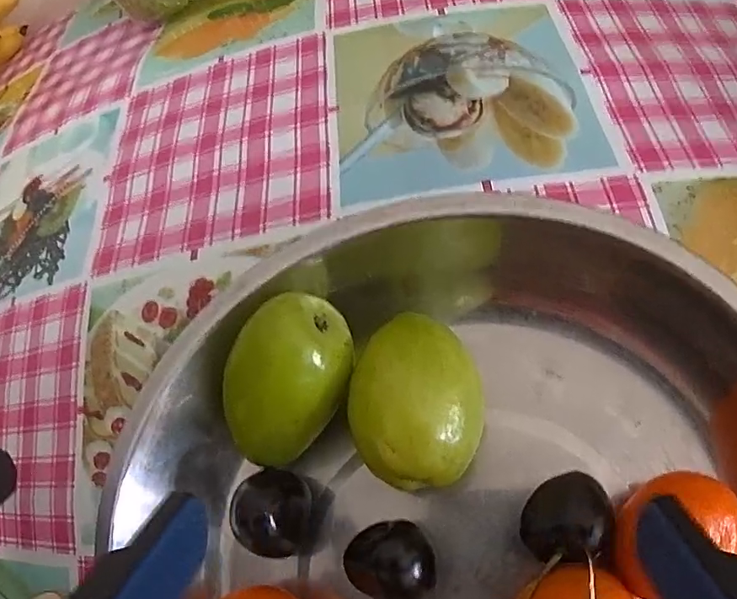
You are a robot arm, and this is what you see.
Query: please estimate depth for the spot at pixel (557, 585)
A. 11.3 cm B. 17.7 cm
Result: A
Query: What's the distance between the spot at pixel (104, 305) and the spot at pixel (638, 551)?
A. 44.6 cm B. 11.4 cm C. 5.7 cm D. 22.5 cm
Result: D
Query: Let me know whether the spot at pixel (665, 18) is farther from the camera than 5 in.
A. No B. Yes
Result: B
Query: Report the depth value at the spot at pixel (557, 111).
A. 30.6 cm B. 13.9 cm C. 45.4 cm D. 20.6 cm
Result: D
